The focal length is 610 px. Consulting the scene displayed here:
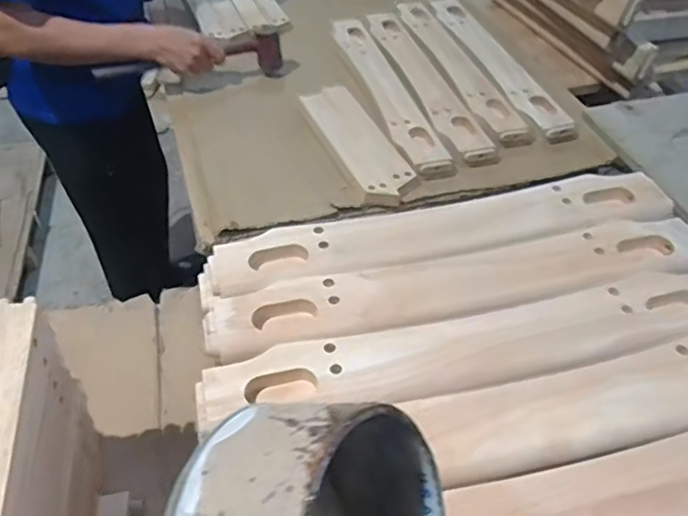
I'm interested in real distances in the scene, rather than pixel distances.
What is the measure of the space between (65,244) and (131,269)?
854 millimetres

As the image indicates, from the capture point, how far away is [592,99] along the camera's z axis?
122.2 cm

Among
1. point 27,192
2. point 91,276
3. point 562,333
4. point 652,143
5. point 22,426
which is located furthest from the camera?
point 27,192

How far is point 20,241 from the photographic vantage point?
1.971 m

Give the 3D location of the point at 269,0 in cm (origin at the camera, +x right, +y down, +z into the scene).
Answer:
(-16.9, -58.3, 137.1)

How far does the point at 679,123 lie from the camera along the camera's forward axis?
776 millimetres

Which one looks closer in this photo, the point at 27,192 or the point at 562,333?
the point at 562,333

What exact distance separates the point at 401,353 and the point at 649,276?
0.256m

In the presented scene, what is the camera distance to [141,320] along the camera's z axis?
2.820ft

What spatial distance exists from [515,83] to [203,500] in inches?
40.36

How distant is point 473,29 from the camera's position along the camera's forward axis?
1230mm

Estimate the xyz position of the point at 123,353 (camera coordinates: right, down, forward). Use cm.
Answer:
(-30.0, 12.9, 81.9)

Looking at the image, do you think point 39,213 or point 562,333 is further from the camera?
point 39,213

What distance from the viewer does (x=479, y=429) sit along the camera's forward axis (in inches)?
18.12

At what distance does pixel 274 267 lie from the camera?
0.599 metres

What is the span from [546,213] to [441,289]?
0.153 meters

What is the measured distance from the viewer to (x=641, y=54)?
1068 millimetres

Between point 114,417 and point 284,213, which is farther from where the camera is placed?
point 284,213

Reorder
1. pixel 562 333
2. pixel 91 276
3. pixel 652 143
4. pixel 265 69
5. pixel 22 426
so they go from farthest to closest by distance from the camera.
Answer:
pixel 91 276 → pixel 265 69 → pixel 652 143 → pixel 562 333 → pixel 22 426

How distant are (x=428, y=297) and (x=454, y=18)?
34.74 inches

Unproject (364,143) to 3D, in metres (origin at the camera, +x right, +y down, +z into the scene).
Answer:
(0.031, -0.177, 0.936)

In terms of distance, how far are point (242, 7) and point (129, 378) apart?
2.963 ft

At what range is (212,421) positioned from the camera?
1.554 ft
